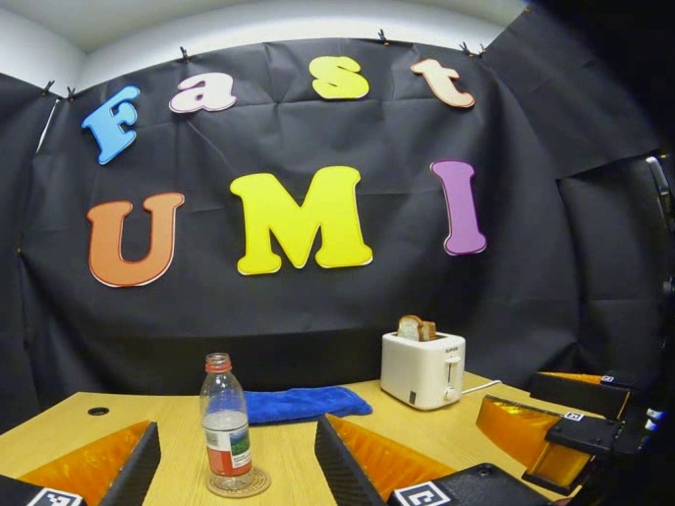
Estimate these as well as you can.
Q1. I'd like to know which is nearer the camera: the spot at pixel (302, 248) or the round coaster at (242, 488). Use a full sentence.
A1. Comparing how far the spot at pixel (302, 248) and the round coaster at (242, 488) are from the camera, the nearer is the round coaster at (242, 488).

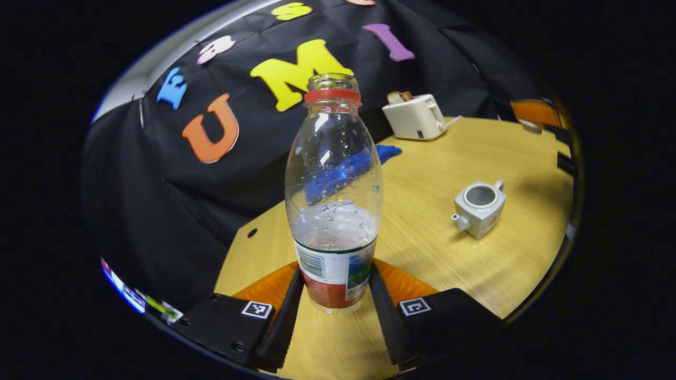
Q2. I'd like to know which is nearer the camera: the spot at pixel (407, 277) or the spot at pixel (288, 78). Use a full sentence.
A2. Comparing how far the spot at pixel (407, 277) and the spot at pixel (288, 78) are from the camera, the nearer is the spot at pixel (407, 277).

